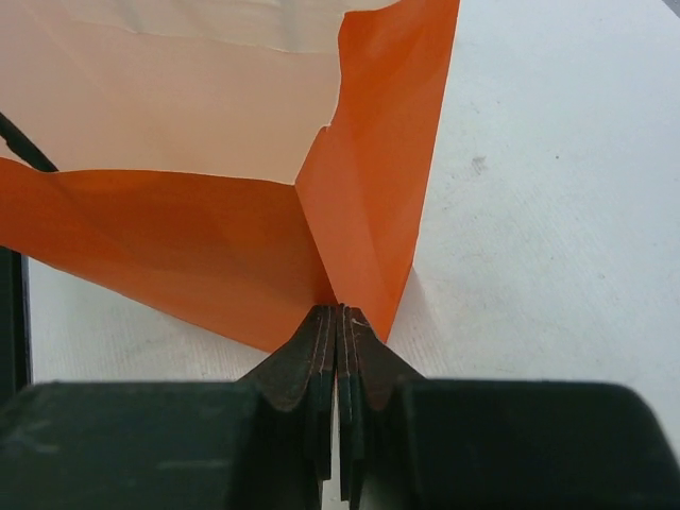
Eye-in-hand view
In this photo, of pixel (567, 79) and pixel (311, 262), the more distant one is pixel (567, 79).
The distance between the lens and pixel (587, 272) is 0.336m.
Pixel (661, 155) is farther from the camera than pixel (320, 384) by 0.284m.
Pixel (546, 44) sits 0.430m from the camera.
The distance from the camera to pixel (131, 308) is 0.372m.
Taking depth into account, pixel (311, 262) and pixel (587, 272) are 0.292m apart.
